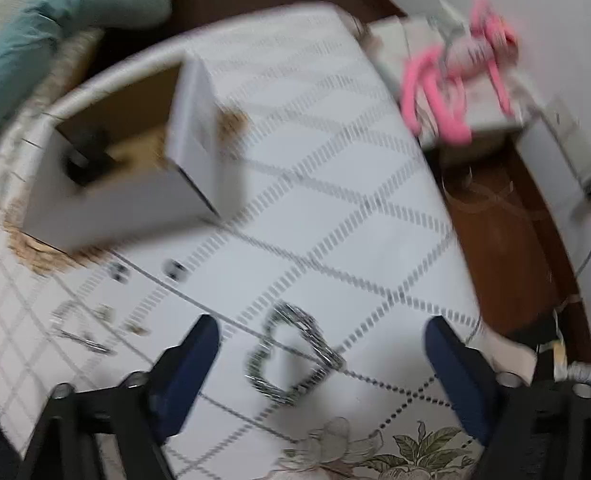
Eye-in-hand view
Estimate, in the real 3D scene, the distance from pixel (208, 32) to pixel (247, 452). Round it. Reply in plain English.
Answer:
The direct distance between pixel (208, 32) and pixel (247, 452) works out to 48 cm.
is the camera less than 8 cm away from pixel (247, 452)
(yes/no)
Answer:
No
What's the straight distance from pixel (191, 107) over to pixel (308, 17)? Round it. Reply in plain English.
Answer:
Measured in 3D, the distance from pixel (191, 107) to pixel (308, 17) is 26 cm.
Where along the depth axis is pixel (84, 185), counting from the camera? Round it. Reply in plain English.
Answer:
Seen from the camera, pixel (84, 185) lies at a depth of 25 cm.
